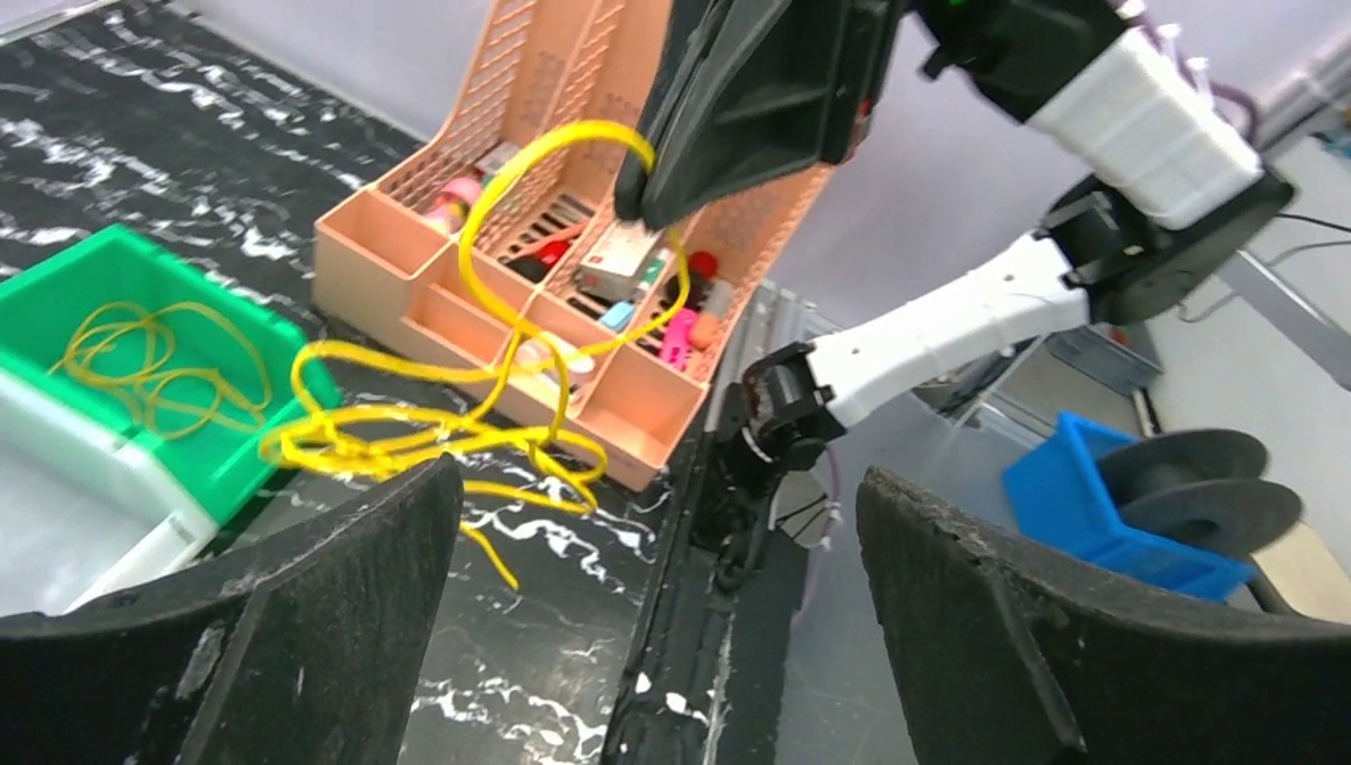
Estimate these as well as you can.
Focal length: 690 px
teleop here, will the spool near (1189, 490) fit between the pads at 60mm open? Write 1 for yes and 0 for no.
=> 0
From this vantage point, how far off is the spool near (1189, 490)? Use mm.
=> Maybe 677mm.
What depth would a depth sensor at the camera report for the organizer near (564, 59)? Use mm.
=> 687mm.
